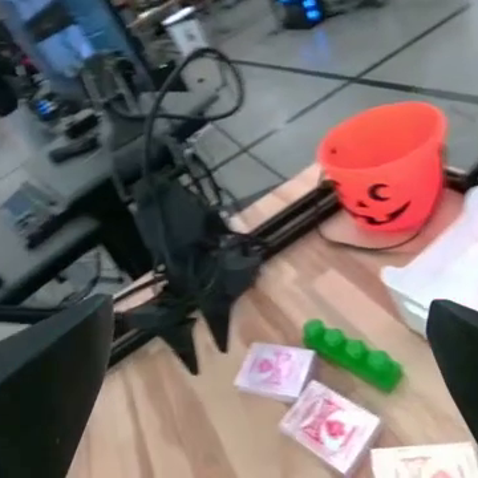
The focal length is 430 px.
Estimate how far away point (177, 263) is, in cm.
47.5
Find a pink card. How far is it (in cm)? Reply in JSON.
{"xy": [331, 425], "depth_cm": 45.6}
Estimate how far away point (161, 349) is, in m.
0.687
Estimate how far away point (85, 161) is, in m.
1.124
